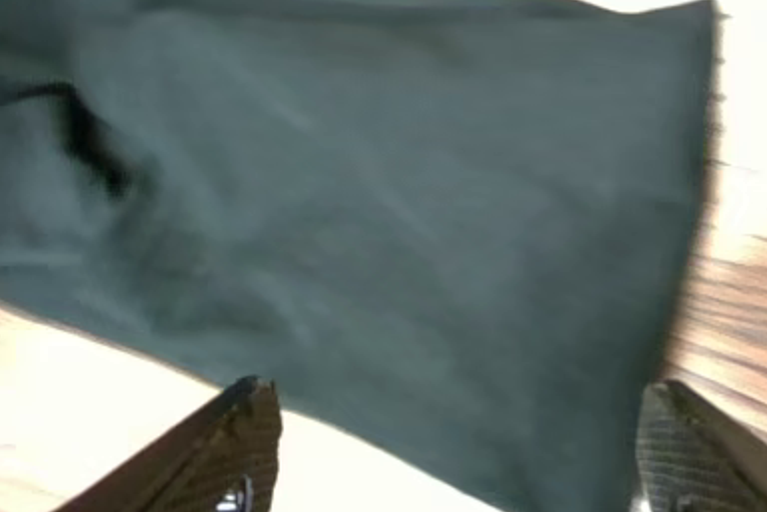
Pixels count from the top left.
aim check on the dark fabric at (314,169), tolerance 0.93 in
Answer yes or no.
No
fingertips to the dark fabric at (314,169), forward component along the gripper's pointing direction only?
Still 14 cm.
